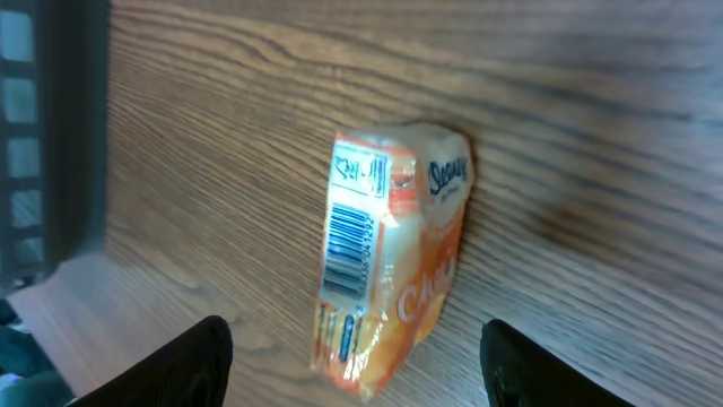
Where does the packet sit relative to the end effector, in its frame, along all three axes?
0.4 inches right / 1.6 inches up / 0.5 inches forward
